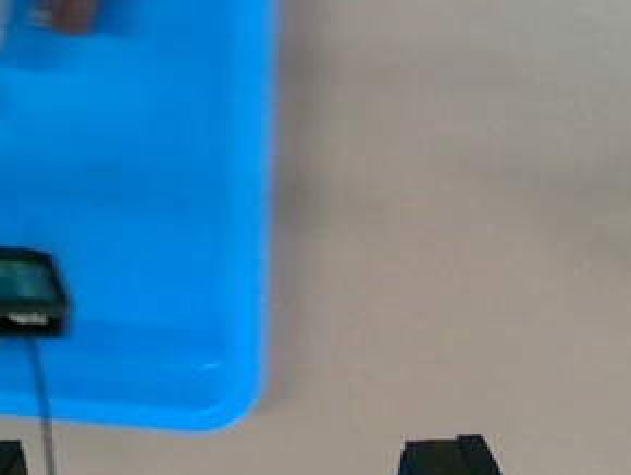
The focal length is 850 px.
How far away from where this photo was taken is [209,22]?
41.0 cm

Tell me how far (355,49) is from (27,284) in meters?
0.19

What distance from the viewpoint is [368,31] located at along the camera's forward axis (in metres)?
0.41

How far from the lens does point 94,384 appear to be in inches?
18.79

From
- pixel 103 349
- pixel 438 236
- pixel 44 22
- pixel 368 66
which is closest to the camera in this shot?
pixel 44 22

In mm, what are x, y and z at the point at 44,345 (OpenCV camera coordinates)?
(-158, 62, 489)

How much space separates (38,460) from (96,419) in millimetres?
78

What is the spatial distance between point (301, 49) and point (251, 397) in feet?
0.62

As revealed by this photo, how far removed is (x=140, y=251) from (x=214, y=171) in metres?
0.07

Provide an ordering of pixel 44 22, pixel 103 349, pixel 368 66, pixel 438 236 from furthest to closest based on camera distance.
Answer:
1. pixel 103 349
2. pixel 438 236
3. pixel 368 66
4. pixel 44 22

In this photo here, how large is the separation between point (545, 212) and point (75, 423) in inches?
11.77

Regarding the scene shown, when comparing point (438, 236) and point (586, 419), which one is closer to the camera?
point (438, 236)

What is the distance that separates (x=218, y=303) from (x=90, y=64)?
5.85 inches

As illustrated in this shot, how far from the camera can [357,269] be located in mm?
462

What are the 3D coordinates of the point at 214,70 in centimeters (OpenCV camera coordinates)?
(-5.1, -8.4, 42.0)

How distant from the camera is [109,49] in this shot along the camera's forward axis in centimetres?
41.9

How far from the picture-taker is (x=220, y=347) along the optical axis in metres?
0.48

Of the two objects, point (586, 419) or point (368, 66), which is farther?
point (586, 419)

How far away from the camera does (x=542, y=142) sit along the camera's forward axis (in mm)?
430

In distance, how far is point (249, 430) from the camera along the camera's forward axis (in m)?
0.51

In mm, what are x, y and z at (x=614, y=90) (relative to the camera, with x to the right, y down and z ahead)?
(147, -73, 418)

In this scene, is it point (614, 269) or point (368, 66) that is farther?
point (614, 269)

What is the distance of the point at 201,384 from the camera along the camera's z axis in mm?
478
